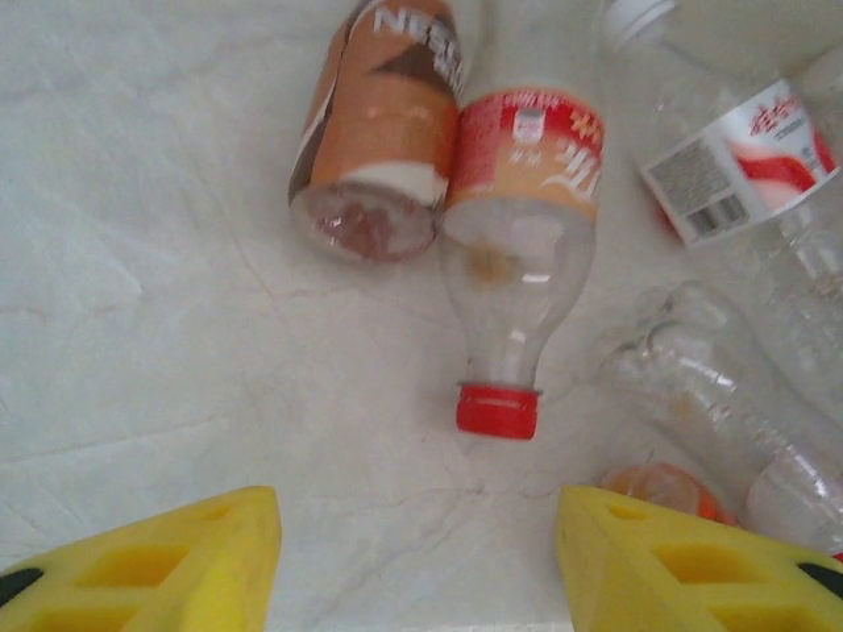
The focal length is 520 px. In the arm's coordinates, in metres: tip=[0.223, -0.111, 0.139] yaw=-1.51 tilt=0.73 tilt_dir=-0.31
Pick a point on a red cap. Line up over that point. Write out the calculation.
Red cap: at (493, 411)
Spot straight below the gripper: (325, 468)
Offset right in the picture ≈ 0.052 m
Offset up in the picture ≈ 0.021 m
Picture right, in the arm's axes = (cos(yaw), sin(yaw)) = (cos(-1.51), sin(-1.51)) = (0.061, -0.998)
Picture up, in the arm's axes = (-sin(yaw), cos(yaw)) = (0.998, 0.061)
Move = offset right × picture right + offset up × picture up = 0.052 × (0.061, -0.998) + 0.021 × (0.998, 0.061) = (0.024, -0.051) m
Goal = tip + move = (0.223, -0.111) + (0.024, -0.051) = (0.247, -0.162) m
Length of the move = √(0.024² + (-0.051)²) = 0.056 m
Lined up before moving (within 0.02 m)? 0.056 ≥ 0.02, so no
